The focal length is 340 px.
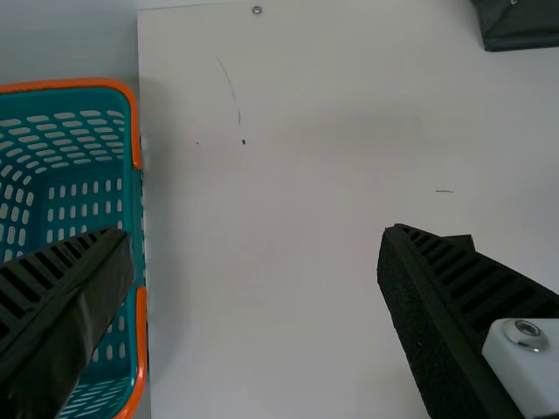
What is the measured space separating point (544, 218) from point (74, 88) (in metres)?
0.587

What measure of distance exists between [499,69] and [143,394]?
0.602m

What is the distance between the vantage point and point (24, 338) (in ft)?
0.221

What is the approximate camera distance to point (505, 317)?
0.073 meters

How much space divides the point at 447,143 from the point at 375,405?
0.323 meters

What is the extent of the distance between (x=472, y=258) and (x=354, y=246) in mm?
314

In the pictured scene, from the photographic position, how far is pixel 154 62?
0.462 metres

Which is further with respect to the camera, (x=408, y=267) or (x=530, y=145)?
(x=530, y=145)

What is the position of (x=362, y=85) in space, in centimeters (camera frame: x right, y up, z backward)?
(11.1, 16.0, -45.9)

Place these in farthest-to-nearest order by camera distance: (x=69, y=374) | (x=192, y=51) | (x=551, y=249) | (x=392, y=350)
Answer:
(x=192, y=51), (x=551, y=249), (x=392, y=350), (x=69, y=374)

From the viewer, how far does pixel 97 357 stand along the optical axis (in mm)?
483

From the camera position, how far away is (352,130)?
0.441m

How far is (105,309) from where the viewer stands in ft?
0.307

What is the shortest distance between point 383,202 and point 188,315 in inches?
10.34

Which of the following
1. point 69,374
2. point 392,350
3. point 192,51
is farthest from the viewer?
point 192,51

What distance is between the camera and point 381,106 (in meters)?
0.451

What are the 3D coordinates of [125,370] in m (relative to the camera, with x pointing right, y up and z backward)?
(-0.212, -0.229, -0.463)

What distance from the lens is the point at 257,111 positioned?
44.6 centimetres

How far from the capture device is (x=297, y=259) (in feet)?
1.293

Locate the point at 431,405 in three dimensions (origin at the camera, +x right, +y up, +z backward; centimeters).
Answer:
(3.5, -4.7, -7.8)

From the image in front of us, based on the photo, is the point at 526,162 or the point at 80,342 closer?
the point at 80,342

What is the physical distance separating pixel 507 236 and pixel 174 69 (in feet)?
1.561

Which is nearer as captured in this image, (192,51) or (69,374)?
(69,374)
